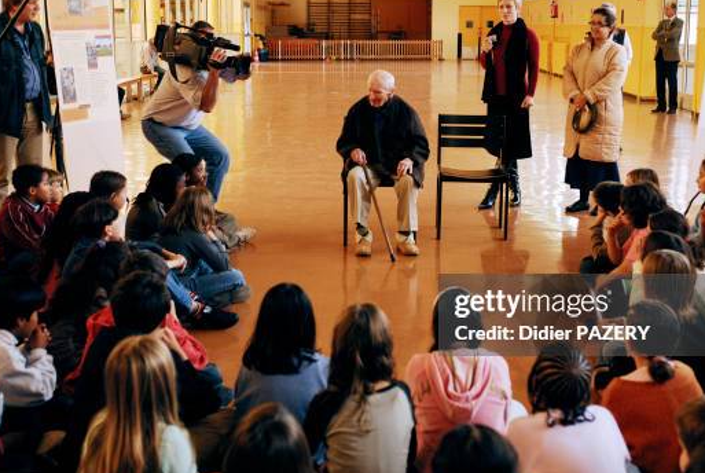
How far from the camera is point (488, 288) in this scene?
15.7 ft

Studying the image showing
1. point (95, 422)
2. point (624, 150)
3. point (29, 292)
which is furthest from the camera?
point (624, 150)

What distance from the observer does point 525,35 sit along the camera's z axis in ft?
21.5

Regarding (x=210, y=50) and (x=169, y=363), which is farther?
(x=210, y=50)

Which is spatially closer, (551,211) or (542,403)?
(542,403)

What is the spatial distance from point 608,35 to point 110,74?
354 cm

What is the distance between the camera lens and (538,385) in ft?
7.03

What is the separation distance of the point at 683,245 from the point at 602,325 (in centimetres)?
55

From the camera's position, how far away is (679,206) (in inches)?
254

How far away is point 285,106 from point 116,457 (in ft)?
40.6

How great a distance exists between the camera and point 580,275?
4397 mm

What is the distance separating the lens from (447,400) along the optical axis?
7.85 ft

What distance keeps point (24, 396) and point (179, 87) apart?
3.35m

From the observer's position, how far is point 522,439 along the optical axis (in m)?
2.10

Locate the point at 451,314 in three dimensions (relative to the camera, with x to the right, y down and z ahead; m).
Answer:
(0.29, 0.23, 2.62)

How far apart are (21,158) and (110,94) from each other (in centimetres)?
90

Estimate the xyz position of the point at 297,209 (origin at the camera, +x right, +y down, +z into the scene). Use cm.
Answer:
(-41, -20, 662)

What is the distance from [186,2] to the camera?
20.8 m

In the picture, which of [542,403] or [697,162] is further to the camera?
[697,162]

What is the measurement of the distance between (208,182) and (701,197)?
366 cm

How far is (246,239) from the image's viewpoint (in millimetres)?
5689

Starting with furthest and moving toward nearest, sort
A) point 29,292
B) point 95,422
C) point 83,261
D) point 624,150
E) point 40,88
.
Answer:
point 624,150 → point 40,88 → point 83,261 → point 29,292 → point 95,422

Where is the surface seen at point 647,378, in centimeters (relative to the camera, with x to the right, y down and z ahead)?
(81, 39, 241)
